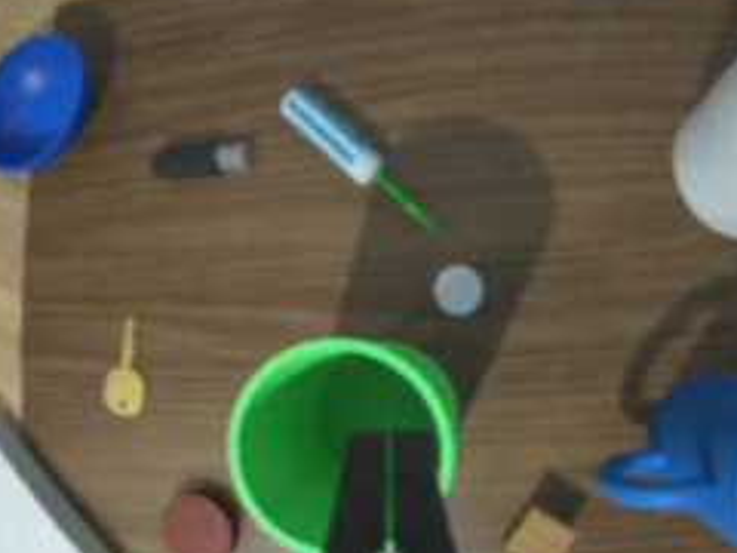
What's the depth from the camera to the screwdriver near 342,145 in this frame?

29.1 cm

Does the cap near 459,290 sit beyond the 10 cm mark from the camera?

yes

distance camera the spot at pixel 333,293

30.1 cm

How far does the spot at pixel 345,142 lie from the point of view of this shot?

29.1 cm

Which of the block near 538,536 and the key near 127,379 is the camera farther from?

the key

